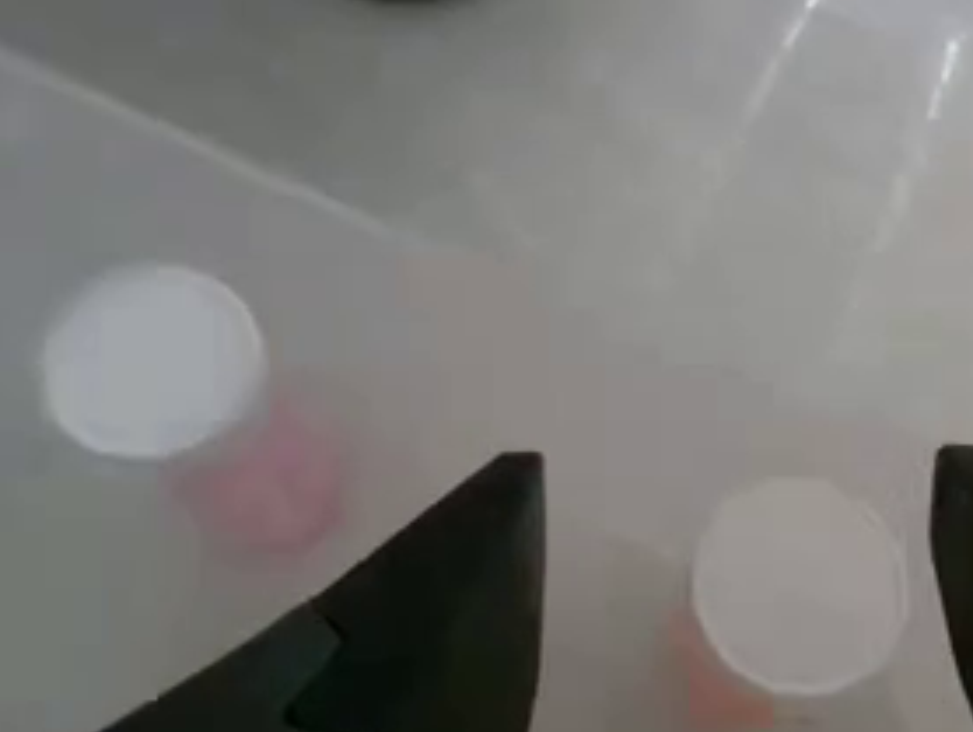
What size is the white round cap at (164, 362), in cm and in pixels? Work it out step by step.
True size ≈ 2.8 cm
Opposite edges: (43, 362), (264, 362)
Size in pixels = 264 - 43 = 221 px
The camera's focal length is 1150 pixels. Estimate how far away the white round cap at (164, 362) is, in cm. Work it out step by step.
Depth = focal length × true size / size in pixels = 1150 × 2.8 / 221 = 14.6 cm
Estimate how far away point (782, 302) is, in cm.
22.2
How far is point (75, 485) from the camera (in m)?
0.20
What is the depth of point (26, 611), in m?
0.19
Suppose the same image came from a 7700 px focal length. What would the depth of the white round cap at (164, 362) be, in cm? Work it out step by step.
Depth = focal length × true size / size in pixels = 7700 × 2.8 / 221 = 97.6 cm
